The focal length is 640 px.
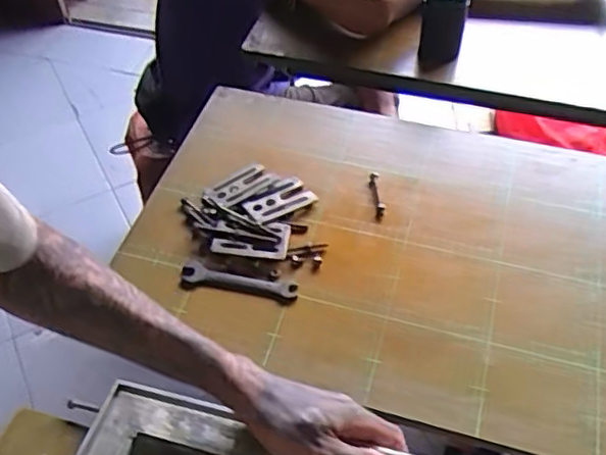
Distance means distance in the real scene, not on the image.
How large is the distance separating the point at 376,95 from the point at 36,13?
1.47m

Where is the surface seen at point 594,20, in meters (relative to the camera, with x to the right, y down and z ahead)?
(0.444, -0.315, 0.975)

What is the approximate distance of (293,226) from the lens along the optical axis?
71.3 cm

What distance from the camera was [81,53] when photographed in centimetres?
220.5

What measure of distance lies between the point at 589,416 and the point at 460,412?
11.5cm

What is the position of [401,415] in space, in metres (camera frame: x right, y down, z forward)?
(0.089, 0.171, 0.580)

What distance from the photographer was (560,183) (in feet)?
2.47

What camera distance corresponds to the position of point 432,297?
25.81 inches

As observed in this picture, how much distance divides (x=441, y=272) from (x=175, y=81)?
31.01 inches

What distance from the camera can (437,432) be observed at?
0.57 m

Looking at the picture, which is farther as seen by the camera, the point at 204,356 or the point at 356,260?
the point at 356,260

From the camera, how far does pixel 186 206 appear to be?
0.73 m

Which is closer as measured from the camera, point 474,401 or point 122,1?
point 474,401

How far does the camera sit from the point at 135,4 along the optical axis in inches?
95.62

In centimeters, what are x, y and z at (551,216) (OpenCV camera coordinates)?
(28.1, -1.2, 72.5)

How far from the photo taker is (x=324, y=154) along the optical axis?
2.605ft

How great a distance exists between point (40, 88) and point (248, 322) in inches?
70.21

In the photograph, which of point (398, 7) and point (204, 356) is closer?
point (204, 356)

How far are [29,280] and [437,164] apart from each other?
1.625 ft

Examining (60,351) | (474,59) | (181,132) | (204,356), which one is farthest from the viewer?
(181,132)

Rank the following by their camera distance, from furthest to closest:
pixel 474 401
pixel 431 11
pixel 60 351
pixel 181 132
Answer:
1. pixel 181 132
2. pixel 431 11
3. pixel 60 351
4. pixel 474 401

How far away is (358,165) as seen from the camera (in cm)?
77.8

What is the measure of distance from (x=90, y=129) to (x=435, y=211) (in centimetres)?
158.1
